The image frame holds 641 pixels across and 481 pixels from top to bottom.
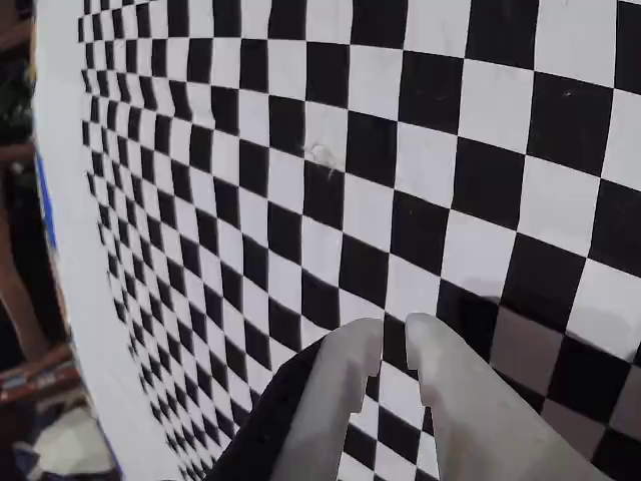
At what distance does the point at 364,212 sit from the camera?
168 mm

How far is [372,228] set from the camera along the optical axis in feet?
0.548

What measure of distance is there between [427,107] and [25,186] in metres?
0.987

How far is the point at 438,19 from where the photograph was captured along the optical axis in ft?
0.425

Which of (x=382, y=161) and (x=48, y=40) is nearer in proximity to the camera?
(x=382, y=161)

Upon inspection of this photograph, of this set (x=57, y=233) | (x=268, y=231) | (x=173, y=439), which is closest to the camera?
(x=268, y=231)

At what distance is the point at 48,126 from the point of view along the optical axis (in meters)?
0.444

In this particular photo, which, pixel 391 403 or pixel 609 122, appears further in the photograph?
pixel 391 403

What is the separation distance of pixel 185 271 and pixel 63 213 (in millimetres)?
275

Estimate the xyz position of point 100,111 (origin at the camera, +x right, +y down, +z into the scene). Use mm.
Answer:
(-174, -84, 322)

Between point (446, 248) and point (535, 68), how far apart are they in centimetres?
5.6

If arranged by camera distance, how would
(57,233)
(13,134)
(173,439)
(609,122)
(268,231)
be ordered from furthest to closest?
(13,134) > (57,233) > (173,439) > (268,231) > (609,122)

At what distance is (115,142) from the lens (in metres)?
0.309

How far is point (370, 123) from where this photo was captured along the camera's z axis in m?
0.156

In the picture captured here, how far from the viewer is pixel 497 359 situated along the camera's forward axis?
145 mm

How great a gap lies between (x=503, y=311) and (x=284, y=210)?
0.091 m

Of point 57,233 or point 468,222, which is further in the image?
point 57,233

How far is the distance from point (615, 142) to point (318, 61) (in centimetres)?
9.6

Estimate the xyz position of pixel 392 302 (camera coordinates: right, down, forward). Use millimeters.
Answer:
(10, 20, 170)

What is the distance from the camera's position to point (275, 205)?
19.9 cm

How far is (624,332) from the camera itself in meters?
0.115

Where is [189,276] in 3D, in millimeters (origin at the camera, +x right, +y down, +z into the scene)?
(-88, 20, 273)

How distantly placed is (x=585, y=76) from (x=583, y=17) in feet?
0.045
